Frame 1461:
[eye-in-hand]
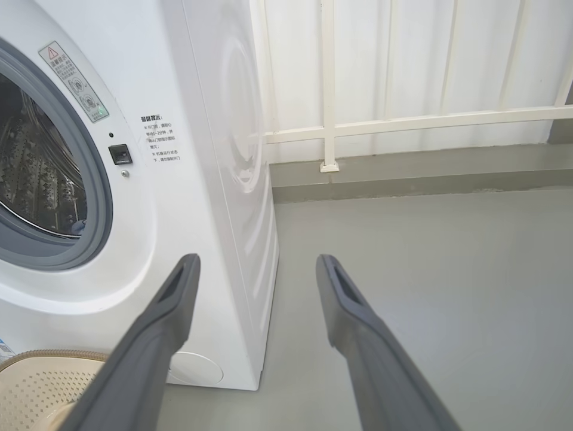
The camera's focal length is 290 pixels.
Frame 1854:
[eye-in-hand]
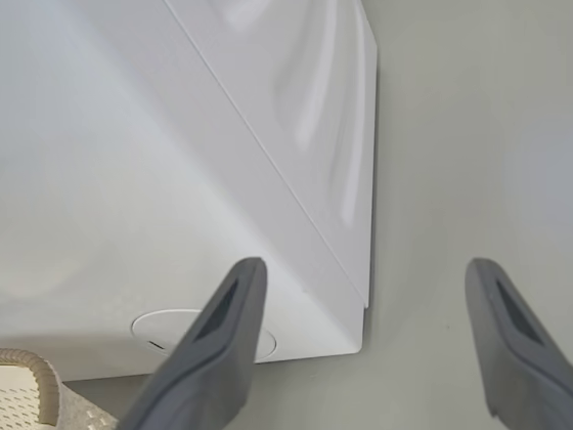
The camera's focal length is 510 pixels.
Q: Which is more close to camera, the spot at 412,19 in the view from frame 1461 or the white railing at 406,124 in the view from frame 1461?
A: The spot at 412,19 in the view from frame 1461 is closer to the camera.
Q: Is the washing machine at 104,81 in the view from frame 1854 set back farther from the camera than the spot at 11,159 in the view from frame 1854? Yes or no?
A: No
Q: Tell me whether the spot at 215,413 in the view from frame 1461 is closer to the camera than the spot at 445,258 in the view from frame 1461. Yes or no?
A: Yes
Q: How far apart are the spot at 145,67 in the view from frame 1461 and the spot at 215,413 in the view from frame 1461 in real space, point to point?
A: The distance is about 537 mm.
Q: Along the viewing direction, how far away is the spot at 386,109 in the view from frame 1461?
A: Maybe 977 mm.
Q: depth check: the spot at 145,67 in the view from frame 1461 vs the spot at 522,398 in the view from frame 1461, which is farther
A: The spot at 522,398 in the view from frame 1461, it's more distant.
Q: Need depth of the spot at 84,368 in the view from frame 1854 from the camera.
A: It's about 473 mm away.
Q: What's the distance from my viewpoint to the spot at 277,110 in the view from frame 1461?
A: Depth: 984 mm.
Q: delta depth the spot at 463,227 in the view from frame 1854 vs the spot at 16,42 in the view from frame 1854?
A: 243 mm.
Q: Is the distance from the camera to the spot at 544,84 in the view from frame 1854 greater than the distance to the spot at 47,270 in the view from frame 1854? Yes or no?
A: Yes
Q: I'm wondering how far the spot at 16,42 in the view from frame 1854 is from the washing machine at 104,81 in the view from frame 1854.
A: 31 mm
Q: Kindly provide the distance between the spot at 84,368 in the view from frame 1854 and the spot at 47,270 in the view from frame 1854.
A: Looks like 187 mm.
